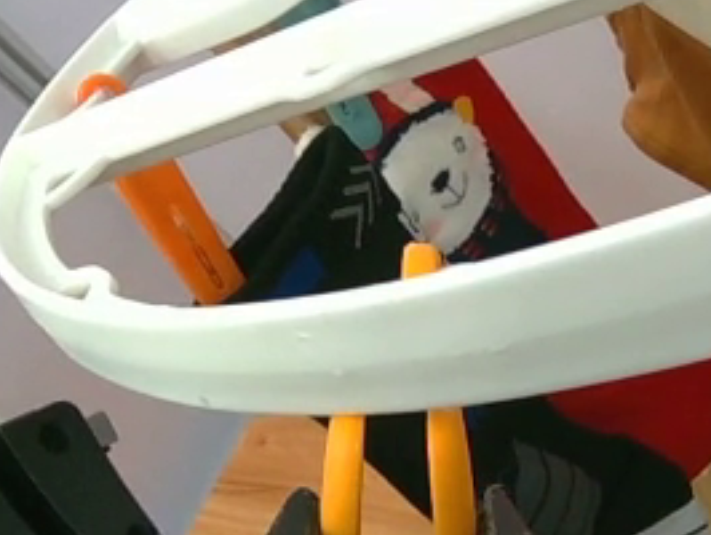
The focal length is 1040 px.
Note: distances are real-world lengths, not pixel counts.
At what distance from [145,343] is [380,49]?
0.068m

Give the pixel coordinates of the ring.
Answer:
(645, 311)

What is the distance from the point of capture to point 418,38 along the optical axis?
181mm

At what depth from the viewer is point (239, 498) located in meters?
0.935

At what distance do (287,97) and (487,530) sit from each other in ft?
0.311

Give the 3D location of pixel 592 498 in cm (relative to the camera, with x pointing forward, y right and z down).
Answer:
(39.6, 9.3, 9.1)

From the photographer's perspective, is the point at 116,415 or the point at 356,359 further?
the point at 116,415

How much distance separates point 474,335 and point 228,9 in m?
0.168

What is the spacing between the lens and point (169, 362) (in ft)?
0.492

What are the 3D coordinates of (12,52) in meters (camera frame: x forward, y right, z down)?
(0.904, -0.285, -0.177)

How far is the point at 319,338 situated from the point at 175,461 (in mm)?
918

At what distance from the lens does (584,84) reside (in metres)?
0.648

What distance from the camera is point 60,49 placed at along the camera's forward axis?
0.895 metres

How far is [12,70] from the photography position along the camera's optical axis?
35.75 inches

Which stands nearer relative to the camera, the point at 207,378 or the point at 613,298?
the point at 613,298

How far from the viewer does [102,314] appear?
0.161 meters

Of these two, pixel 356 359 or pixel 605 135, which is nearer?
pixel 356 359

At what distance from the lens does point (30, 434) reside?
23.6 centimetres
